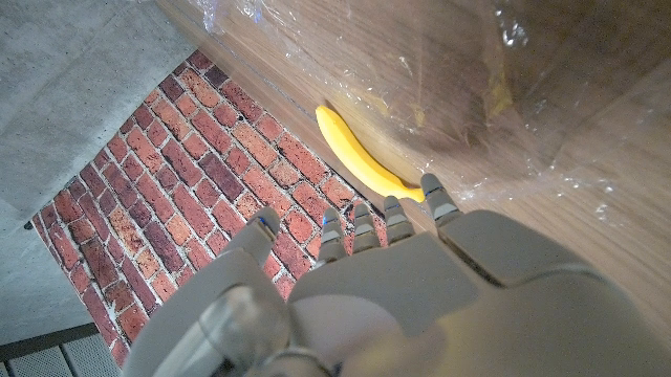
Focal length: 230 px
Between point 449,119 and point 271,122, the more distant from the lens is point 271,122.
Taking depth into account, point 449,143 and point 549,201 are 7.1cm apart.
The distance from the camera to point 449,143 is 18.1cm.
